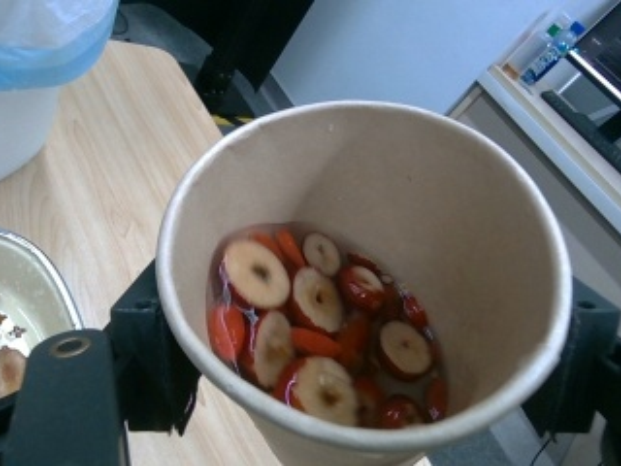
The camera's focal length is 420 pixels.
* **depth difference (the surface at <82, 218> farther than the surface at <76, 319>) (inches):** 7.1
* **distance the surface at <76, 319> to the surface at <65, 412> (inches):** 6.8
* **extra camera distance the surface at <0, 181> compared to the surface at <68, 321> (inches):** 6.3
* **the surface at <464, 111> distance to camera (inches):** 53.4
* **depth reading for the surface at <101, 125> (inches):** 18.3
* **d(the surface at <82, 218>, the surface at <101, 125>) (inches):** 5.4
* **the surface at <464, 111> → the surface at <0, 181> length (inches):** 51.3
